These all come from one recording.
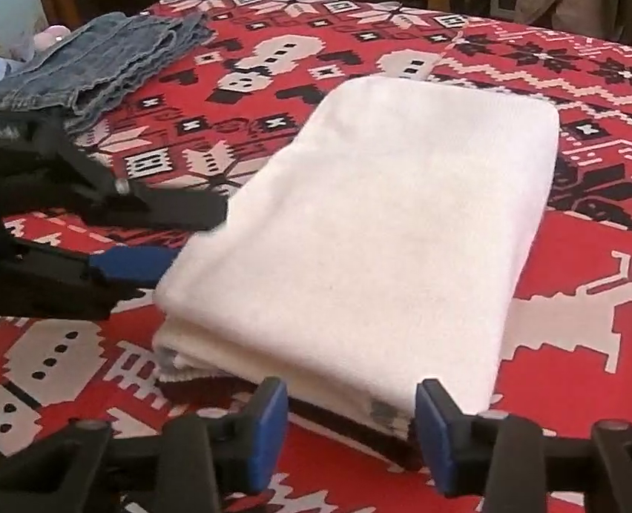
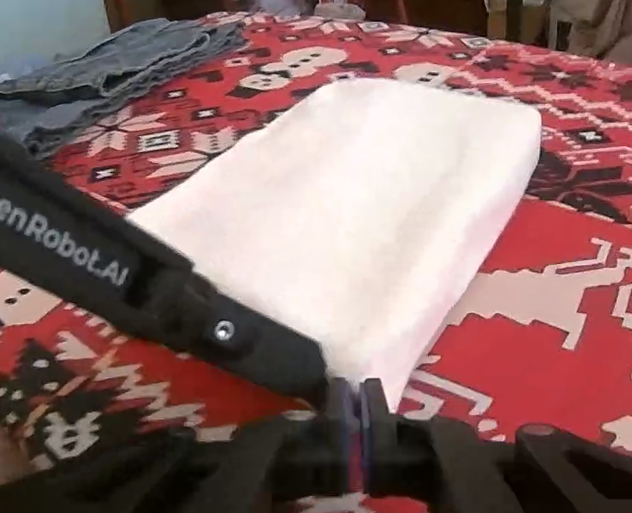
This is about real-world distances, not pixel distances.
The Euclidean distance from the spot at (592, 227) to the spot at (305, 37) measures 0.43m.
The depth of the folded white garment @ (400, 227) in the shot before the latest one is 0.23m.
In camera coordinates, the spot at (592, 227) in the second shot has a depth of 0.27m.
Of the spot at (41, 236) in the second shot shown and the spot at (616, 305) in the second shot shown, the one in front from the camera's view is the spot at (41, 236) in the second shot shown.
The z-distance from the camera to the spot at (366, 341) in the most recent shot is 0.17m.
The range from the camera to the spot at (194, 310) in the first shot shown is 0.22m.
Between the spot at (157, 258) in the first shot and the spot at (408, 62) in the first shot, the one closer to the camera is the spot at (157, 258) in the first shot.
